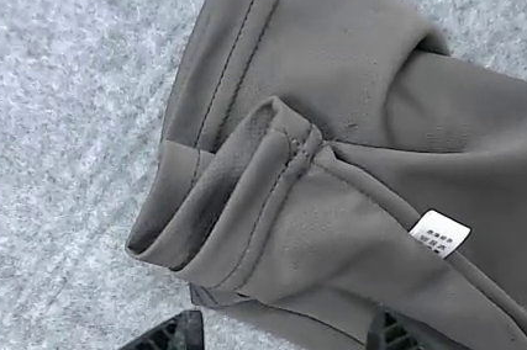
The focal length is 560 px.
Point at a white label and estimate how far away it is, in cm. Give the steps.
Location: (438, 236)
Opposite edges: (428, 247), (449, 218)
Size in the image = sqrt((449 - 428)**2 + (247 - 218)**2) = 36 px
True size ~ 1.1 cm
Distance from the camera = focal length * true size / size in the image = 560 * 1.1 / 36 = 17.1 cm
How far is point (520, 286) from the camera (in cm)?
19.4
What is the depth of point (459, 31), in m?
0.193
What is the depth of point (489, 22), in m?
0.193
